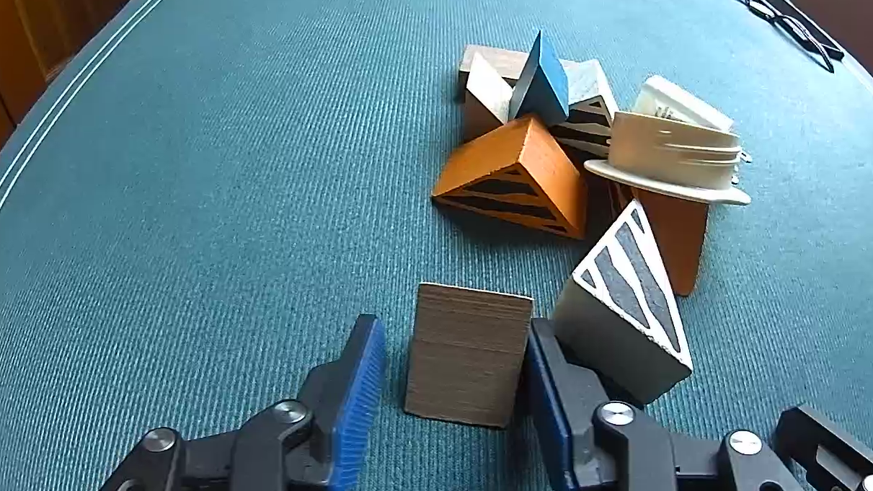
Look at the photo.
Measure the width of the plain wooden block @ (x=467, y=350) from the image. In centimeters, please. 2.8 centimeters
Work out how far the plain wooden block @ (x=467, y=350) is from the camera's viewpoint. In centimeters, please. 10.8 centimeters
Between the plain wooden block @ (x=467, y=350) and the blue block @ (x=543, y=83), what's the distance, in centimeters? 9.4 centimeters
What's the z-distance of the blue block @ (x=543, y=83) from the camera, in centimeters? 14.8 centimeters
